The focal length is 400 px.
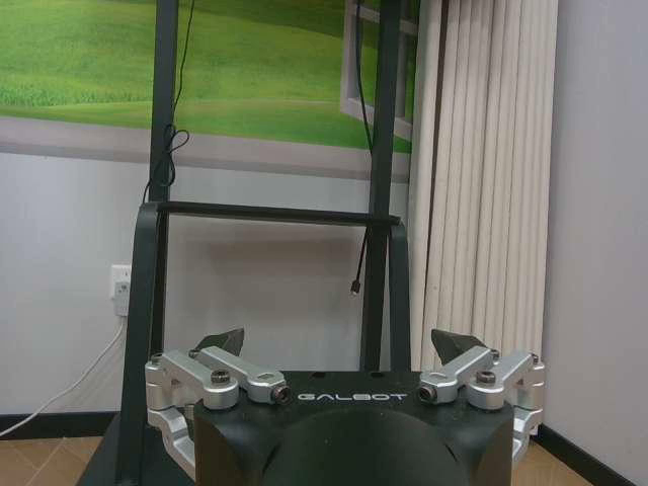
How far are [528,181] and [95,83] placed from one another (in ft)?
3.598

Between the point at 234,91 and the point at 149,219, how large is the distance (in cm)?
43.8

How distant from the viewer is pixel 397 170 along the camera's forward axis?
3.598ft

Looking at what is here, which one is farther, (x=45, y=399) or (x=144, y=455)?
(x=45, y=399)

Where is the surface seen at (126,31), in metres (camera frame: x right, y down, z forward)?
(-0.466, -0.516, 0.944)

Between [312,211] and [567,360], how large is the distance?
0.772 m

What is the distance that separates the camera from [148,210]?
757 mm

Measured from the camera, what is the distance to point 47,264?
0.942 m

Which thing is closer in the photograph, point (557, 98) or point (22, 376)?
point (22, 376)

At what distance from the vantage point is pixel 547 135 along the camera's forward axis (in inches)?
40.09

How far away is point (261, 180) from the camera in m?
1.030

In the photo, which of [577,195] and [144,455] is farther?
[577,195]

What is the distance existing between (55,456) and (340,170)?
0.964 metres

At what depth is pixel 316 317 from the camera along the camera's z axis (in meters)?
1.078

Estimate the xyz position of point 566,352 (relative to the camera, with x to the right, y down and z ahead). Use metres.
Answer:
(0.628, 0.272, 0.999)

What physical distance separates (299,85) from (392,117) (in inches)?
10.39

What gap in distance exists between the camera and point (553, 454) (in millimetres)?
1017

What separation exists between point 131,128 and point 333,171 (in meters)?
0.516

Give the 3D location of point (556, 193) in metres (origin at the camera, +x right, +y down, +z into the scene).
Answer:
(0.629, -0.139, 1.044)

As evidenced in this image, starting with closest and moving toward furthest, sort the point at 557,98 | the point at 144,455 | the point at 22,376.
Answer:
the point at 144,455 < the point at 22,376 < the point at 557,98

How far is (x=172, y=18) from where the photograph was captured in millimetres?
836

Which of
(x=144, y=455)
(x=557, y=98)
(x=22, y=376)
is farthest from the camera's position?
(x=557, y=98)

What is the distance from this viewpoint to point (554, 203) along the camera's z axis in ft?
3.447
